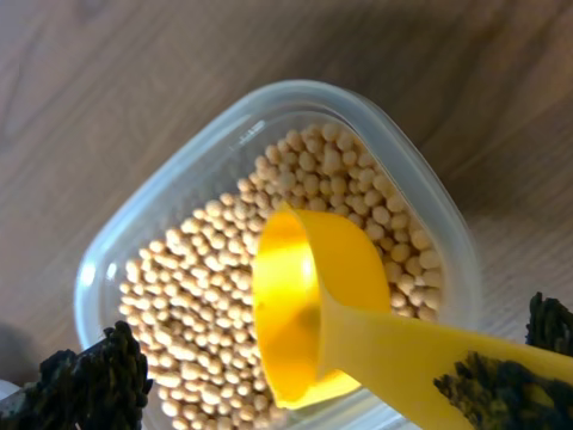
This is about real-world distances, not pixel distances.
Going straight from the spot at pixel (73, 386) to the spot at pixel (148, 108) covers 0.223 m.
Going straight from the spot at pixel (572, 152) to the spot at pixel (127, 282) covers 0.203 m.
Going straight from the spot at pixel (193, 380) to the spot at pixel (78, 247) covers 0.172 m.
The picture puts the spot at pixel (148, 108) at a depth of 0.264 m.
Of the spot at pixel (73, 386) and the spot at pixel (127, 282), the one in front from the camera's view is the spot at pixel (73, 386).
